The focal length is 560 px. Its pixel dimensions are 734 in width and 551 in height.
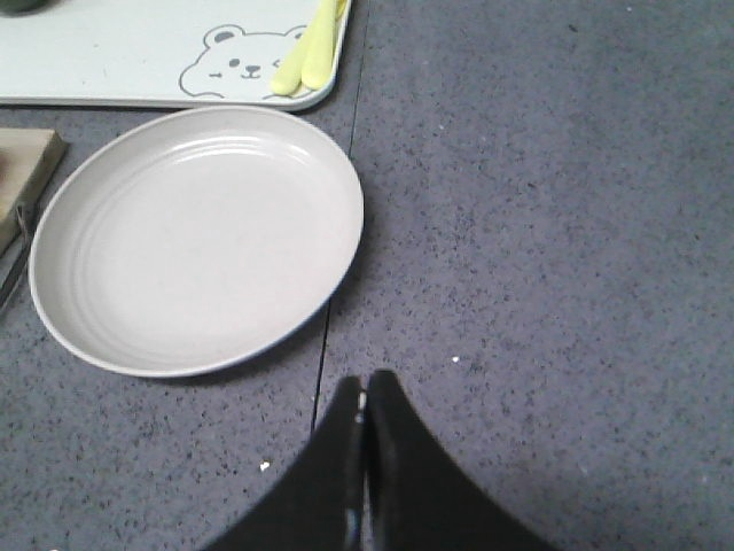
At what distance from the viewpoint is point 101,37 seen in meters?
0.498

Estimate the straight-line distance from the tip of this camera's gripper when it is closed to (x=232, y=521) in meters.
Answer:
0.184

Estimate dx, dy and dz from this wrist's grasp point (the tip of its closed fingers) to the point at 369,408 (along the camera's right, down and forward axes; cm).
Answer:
(-0.2, -0.7, -2.0)

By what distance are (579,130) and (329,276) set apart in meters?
0.211

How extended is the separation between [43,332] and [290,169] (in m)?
0.180

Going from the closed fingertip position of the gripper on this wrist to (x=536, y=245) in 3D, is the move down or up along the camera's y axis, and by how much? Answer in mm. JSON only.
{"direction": "up", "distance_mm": 42}

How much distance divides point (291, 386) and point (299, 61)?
0.267 meters

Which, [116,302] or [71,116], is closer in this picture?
[116,302]

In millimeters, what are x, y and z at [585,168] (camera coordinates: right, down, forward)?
(147, -62, 375)

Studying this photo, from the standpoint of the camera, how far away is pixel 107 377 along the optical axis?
31.3 cm

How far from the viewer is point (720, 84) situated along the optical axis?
41.1 cm

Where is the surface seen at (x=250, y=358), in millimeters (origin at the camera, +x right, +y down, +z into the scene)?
(-62, 53, 312)

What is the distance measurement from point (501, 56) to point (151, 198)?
28.6cm

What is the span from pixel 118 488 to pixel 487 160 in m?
0.292

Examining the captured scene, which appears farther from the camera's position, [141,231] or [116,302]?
[141,231]

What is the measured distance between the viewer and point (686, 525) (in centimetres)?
25.0

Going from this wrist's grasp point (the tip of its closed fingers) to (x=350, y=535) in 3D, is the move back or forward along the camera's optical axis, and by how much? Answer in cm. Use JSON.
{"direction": "back", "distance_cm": 5.2}

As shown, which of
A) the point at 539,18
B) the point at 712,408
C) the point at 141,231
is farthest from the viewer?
the point at 539,18

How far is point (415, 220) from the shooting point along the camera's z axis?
0.359m

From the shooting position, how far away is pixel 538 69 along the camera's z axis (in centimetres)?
43.6

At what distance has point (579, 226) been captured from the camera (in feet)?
1.138

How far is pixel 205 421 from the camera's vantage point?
29.4cm

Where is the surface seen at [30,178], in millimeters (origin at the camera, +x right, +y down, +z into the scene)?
(-225, -57, 386)

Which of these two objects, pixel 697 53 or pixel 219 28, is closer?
pixel 697 53

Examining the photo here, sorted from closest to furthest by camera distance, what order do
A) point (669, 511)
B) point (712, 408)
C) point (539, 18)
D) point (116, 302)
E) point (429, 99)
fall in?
1. point (669, 511)
2. point (712, 408)
3. point (116, 302)
4. point (429, 99)
5. point (539, 18)

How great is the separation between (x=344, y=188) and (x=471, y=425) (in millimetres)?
159

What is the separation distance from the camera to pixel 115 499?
0.902ft
